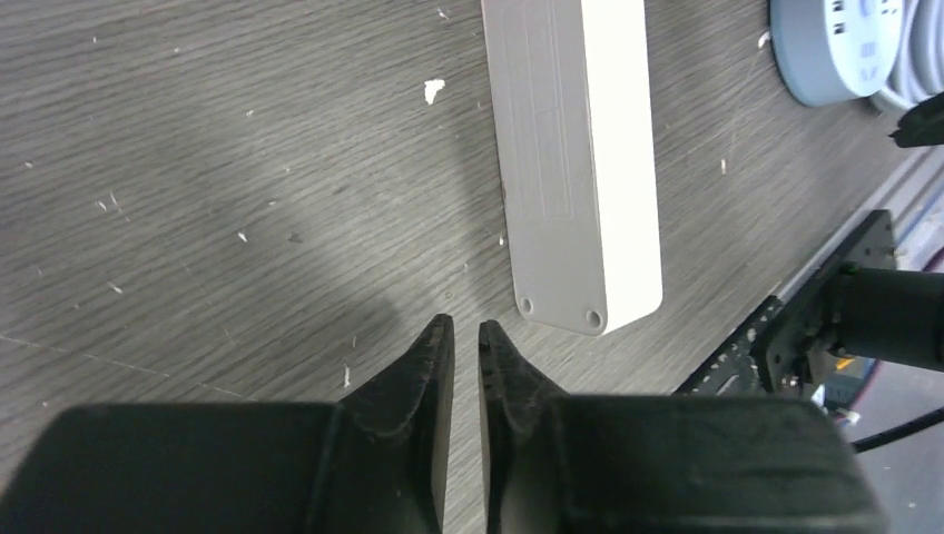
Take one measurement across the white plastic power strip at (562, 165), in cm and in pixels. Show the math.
Actual span ≈ 5.6 cm
Endpoints: (500, 170), (654, 160)
Span in the image = √((654 − 500)² + (170 − 160)²) = 154 px
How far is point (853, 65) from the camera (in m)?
0.280
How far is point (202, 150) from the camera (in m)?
0.136
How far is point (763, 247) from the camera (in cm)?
30.0
